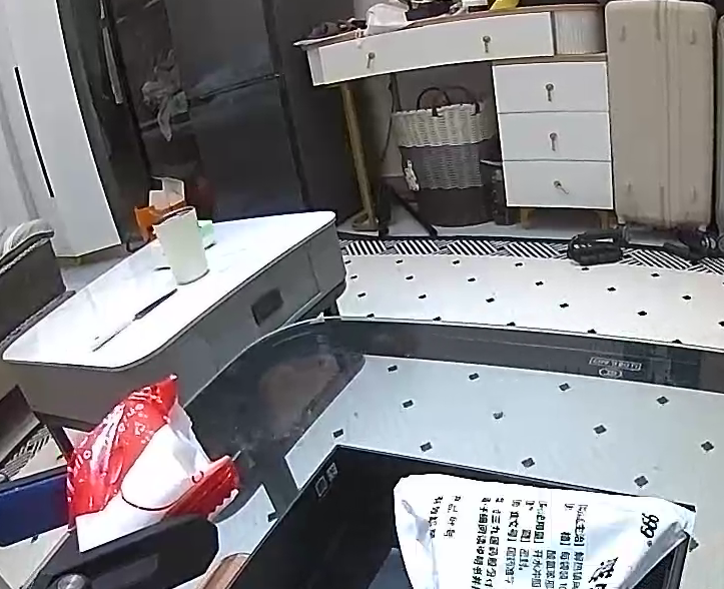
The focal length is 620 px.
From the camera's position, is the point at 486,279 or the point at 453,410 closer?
the point at 453,410

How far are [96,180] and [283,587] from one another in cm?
306.1

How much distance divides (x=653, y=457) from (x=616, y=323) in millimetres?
495

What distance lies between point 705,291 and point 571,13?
0.885 m

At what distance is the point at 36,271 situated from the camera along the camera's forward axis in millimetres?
1739

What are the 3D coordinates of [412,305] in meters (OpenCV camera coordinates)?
(0.132, 0.029, 1.629)

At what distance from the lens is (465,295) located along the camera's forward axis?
1.605 m

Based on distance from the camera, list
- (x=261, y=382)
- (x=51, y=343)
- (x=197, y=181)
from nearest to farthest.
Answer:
(x=261, y=382), (x=51, y=343), (x=197, y=181)

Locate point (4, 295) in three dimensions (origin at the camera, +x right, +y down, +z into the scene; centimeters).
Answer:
(-107.9, -8.5, 163.4)

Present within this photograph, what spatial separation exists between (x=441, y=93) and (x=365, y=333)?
1.907m

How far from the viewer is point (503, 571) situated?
4.40 inches

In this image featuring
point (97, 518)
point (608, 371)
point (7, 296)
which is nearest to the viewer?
point (97, 518)

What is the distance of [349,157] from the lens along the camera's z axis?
7.644 feet

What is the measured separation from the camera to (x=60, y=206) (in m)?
3.147

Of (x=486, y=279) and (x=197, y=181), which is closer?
(x=486, y=279)

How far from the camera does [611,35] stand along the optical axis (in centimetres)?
151.5

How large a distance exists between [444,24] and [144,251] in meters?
1.051

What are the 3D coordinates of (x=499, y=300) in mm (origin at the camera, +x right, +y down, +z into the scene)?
(344, 11, 1538)

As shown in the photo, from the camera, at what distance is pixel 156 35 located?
2411 millimetres

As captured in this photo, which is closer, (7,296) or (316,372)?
(316,372)

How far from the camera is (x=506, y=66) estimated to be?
5.679 ft

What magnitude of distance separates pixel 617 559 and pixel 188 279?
111.3cm

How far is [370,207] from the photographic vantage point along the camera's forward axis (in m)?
2.318
